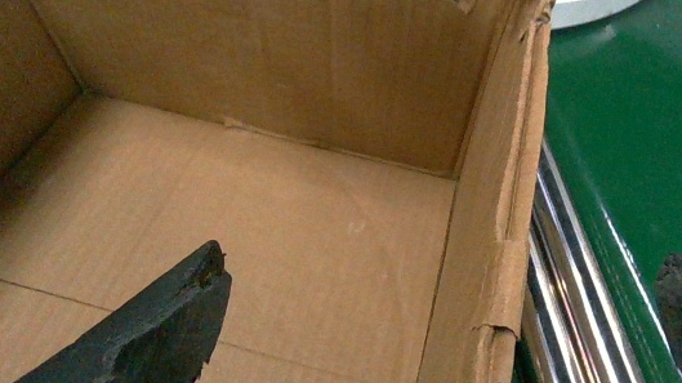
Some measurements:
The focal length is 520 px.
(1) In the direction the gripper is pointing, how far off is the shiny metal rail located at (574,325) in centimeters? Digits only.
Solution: 14.7
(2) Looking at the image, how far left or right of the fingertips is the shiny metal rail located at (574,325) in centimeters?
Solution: right: 10.1
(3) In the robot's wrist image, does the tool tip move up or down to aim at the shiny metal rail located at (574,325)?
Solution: down
